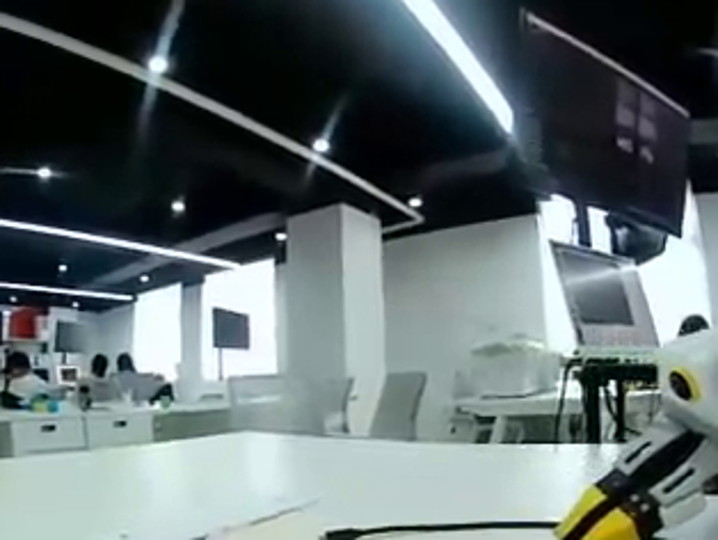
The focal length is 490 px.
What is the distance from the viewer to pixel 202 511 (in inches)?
17.49

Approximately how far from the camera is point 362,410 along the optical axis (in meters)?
3.872

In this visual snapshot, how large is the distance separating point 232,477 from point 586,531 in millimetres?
503

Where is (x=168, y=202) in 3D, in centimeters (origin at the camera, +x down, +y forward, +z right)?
(-71.4, 452.5, -189.0)

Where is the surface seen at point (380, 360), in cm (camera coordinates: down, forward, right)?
(79.8, 422.8, 19.2)

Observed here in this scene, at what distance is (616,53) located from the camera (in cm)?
258.4

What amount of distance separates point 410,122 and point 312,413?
227.3 cm

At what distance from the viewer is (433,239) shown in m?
5.294

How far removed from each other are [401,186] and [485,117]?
1.222 meters

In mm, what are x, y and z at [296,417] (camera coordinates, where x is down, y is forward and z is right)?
(727, 2317, -320)

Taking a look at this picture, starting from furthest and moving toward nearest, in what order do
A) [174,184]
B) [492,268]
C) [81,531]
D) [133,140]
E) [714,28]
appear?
[492,268]
[174,184]
[133,140]
[714,28]
[81,531]

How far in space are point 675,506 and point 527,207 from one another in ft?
15.955

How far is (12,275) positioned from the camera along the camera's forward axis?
5280mm

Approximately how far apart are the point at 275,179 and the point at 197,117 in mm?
1126

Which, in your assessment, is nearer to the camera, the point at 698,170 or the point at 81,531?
the point at 81,531

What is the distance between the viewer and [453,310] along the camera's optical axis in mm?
4920

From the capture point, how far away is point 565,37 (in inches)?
32.52

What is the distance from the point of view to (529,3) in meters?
2.300

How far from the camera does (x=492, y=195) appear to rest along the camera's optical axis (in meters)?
4.692

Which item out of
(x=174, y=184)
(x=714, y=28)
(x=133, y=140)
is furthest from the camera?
(x=174, y=184)

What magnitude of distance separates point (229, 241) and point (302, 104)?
99.97 inches

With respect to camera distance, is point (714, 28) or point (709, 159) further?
point (709, 159)

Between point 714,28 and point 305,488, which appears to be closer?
point 305,488
